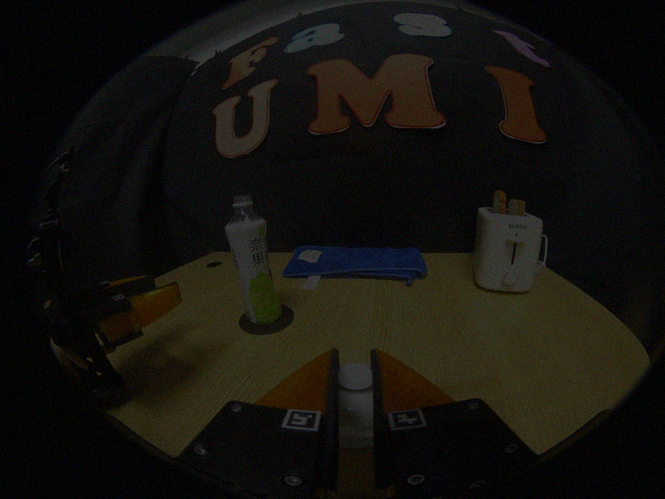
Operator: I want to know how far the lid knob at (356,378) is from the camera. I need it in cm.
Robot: 11.0
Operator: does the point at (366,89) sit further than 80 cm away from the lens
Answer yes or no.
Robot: no
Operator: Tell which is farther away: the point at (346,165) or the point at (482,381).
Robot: point at (346,165)
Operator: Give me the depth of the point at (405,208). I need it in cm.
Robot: 56.4
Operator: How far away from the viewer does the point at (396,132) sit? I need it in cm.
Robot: 48.9
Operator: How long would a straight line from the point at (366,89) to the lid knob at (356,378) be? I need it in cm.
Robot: 68.9
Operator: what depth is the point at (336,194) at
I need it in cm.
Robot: 61.1
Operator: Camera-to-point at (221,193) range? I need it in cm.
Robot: 68.8
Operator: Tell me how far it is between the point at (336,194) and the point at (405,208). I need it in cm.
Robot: 19.8
